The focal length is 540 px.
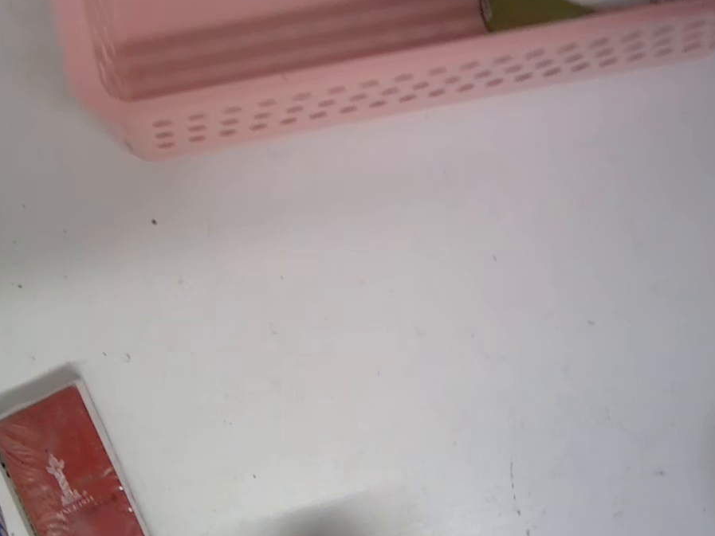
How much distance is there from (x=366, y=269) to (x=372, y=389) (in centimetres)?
5.9

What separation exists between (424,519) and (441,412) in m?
0.054

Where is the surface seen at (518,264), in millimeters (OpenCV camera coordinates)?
(80, 1, 314)

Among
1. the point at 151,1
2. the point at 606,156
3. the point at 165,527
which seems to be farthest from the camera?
the point at 606,156

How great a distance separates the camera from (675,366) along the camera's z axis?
335 mm

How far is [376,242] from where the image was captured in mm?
293

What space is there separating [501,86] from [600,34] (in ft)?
0.178

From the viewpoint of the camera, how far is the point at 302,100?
0.235m

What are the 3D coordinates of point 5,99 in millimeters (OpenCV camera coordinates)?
(-175, -80, 246)

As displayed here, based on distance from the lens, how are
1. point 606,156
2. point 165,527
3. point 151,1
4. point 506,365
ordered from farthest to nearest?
point 606,156 → point 506,365 → point 151,1 → point 165,527

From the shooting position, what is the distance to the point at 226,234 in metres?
0.271

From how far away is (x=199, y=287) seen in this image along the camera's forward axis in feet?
0.867

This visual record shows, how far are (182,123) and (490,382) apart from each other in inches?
7.86

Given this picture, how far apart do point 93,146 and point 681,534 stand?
36.9cm

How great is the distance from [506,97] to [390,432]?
176 millimetres

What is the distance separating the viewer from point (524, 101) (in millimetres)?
324

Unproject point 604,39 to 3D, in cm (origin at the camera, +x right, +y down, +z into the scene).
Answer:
(9.4, -8.3, 25.7)

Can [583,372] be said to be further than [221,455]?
Yes

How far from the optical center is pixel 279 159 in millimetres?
283

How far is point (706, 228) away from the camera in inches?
13.65

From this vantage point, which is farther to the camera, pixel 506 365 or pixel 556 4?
pixel 506 365

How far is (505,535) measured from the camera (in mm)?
298

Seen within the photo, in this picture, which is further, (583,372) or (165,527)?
(583,372)
